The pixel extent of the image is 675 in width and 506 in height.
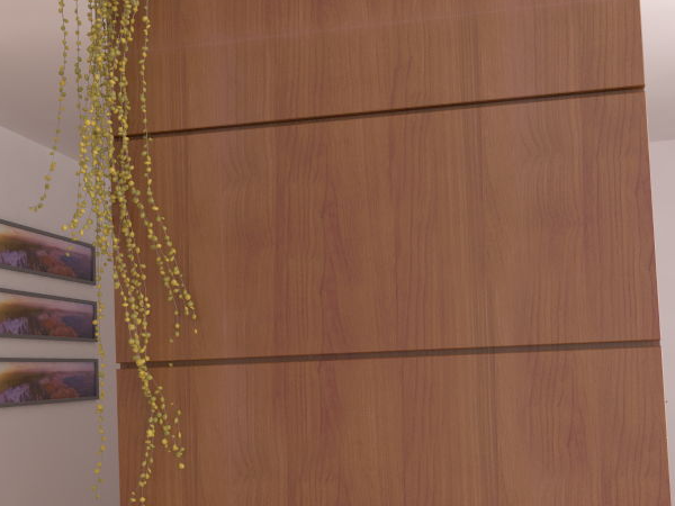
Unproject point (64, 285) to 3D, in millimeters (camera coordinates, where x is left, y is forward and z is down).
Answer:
(1569, 5682, 184)

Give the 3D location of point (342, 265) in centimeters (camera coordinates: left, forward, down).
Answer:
(-1, 166, 2)

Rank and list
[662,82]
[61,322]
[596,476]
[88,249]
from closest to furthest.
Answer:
[596,476]
[662,82]
[61,322]
[88,249]

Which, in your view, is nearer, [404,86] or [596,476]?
[596,476]

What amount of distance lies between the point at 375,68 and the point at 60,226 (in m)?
4.33

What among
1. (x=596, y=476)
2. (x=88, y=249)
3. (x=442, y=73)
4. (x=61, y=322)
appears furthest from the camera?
(x=88, y=249)

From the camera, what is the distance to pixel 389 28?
169 centimetres

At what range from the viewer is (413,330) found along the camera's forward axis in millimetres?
1624

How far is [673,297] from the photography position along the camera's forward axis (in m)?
6.09

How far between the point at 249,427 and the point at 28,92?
3.31m

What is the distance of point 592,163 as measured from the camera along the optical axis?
5.25 feet

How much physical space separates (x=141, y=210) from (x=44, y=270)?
3.98m

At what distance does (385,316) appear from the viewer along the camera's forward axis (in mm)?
1635

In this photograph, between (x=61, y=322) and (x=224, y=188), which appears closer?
(x=224, y=188)

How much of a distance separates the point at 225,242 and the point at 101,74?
382 millimetres

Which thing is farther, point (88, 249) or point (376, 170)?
point (88, 249)

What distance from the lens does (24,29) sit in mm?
3745

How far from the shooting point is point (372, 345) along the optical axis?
1.63 metres

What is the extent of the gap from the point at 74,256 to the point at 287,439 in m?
4.44

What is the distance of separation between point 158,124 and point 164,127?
0.6 inches

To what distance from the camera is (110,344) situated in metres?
6.27

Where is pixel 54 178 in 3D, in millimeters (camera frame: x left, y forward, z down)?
(1612, 5657, -426)

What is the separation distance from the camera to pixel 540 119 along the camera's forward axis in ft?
5.33
